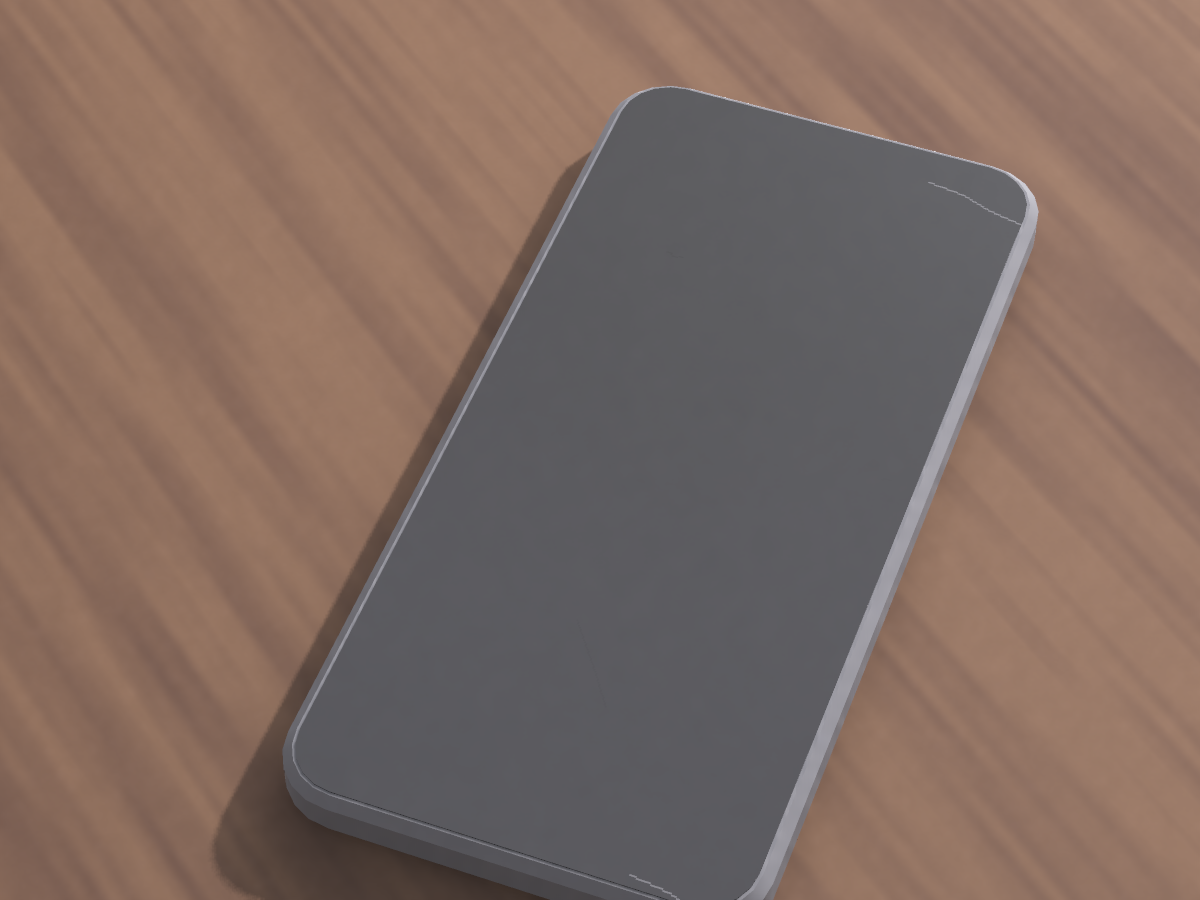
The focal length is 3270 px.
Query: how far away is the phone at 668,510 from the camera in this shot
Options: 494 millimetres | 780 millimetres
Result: 494 millimetres
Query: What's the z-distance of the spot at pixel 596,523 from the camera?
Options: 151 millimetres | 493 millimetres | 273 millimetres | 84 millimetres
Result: 493 millimetres
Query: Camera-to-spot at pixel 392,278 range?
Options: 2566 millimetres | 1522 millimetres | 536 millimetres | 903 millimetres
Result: 536 millimetres
